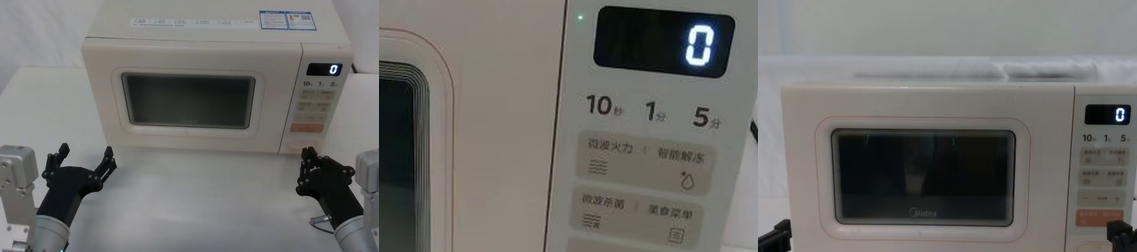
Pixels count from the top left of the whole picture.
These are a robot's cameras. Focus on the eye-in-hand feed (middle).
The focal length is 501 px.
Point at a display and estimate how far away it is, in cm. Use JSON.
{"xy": [664, 42], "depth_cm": 19.5}
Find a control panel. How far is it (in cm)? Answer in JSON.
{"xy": [648, 209], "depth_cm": 22.1}
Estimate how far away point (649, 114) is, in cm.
20.6
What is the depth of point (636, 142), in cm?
21.2
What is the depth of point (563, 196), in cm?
23.0
